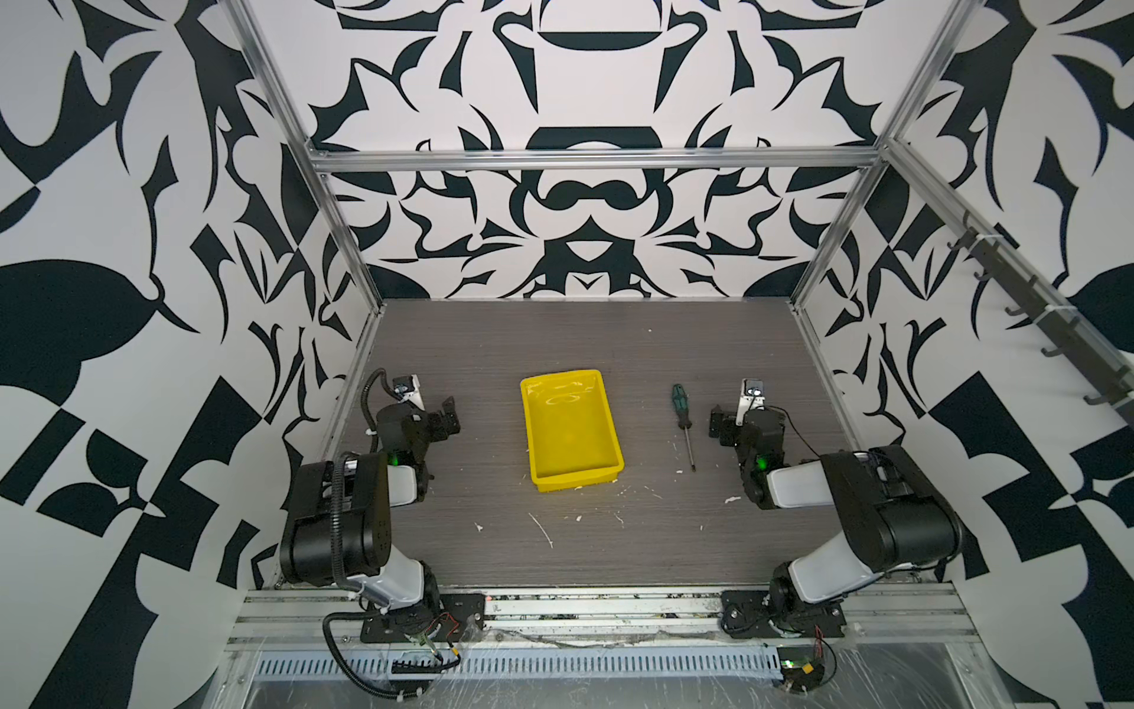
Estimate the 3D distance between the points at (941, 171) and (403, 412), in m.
1.055
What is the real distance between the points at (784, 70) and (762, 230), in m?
0.372
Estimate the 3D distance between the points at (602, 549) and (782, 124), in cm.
91.5
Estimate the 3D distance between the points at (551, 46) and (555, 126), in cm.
13.8
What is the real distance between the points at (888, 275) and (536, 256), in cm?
79.9
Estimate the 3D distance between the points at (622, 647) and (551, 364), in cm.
60.1
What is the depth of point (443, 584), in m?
0.790
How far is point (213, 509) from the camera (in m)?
0.715
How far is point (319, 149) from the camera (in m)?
0.952
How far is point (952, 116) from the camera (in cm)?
79.3
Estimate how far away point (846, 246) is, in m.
1.094
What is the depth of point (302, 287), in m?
0.963
